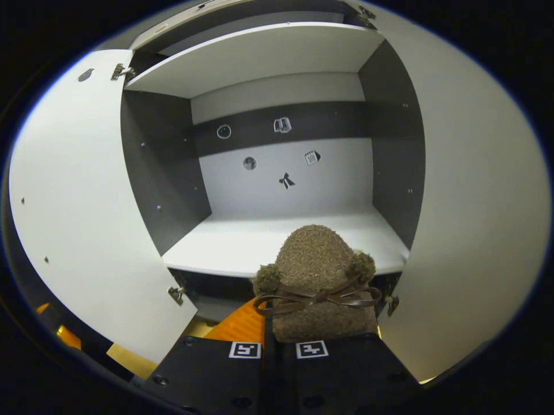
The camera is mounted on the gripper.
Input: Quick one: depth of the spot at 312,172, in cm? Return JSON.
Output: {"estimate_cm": 49.0}
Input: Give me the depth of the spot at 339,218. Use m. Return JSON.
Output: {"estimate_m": 0.474}
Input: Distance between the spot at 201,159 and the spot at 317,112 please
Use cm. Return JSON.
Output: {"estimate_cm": 37.4}
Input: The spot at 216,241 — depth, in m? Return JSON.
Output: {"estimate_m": 0.420}
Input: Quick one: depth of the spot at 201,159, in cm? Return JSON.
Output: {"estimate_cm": 52.7}
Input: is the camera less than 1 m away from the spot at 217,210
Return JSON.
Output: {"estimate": true}
